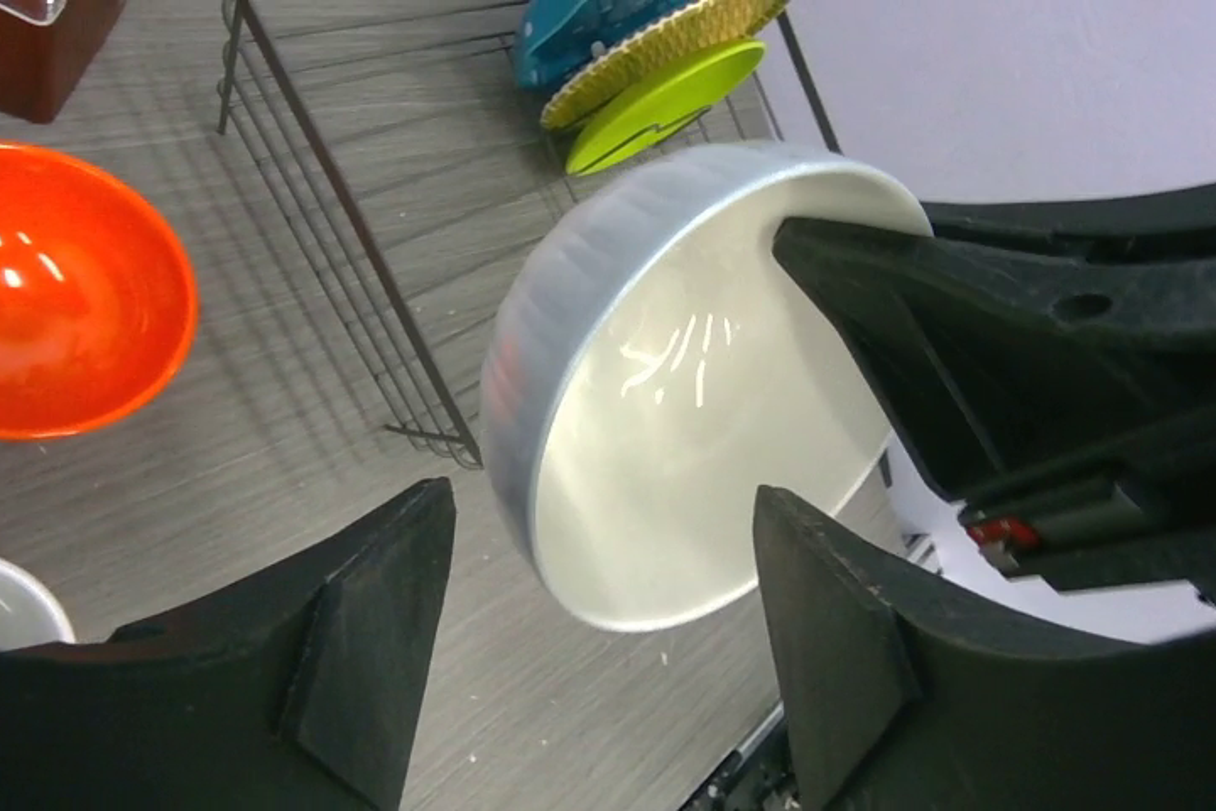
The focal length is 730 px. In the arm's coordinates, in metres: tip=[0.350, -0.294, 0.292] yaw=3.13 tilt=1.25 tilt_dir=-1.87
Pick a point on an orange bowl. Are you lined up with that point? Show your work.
Orange bowl: at (43, 266)
Going straight down, the gripper lands at: (557, 504)
Error right in the image ≈ -0.095 m
Error up in the image ≈ 0.110 m
Image right, in the arm's axes = (cos(yaw), sin(yaw)) = (cos(3.13), sin(3.13)) = (-1.000, 0.012)
Image up, in the arm's axes = (-sin(yaw), cos(yaw)) = (-0.012, -1.000)
Move = error right × image right + error up × image up = -0.095 × (-1.000, 0.012) + 0.110 × (-0.012, -1.000) = (0.094, -0.111) m
Goal = tip + move = (0.350, -0.294) + (0.094, -0.111) = (0.444, -0.405) m
Distance to move = √(0.094² + (-0.111)²) = 0.145 m
Lined up (within 0.02 m)? 0.145 ≥ 0.02, so no
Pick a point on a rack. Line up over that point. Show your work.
Rack: at (377, 110)
Going straight down, the gripper lands at: (557, 504)
Error right in the image ≈ 0.041 m (measured parallel to the ground, though from here the point appears left of the landing spot)
Error up in the image ≈ 0.264 m
Image right, in the arm's axes = (cos(yaw), sin(yaw)) = (cos(3.13), sin(3.13)) = (-1.000, 0.012)
Image up, in the arm's axes = (-sin(yaw), cos(yaw)) = (-0.012, -1.000)
Move = error right × image right + error up × image up = 0.041 × (-1.000, 0.012) + 0.264 × (-0.012, -1.000) = (-0.044, -0.264) m
Goal = tip + move = (0.350, -0.294) + (-0.044, -0.264) = (0.306, -0.558) m
Distance to move = √((-0.044)² + (-0.264)²) = 0.268 m
Lined up to begin with (within 0.02 m)? 0.268 ≥ 0.02, so no
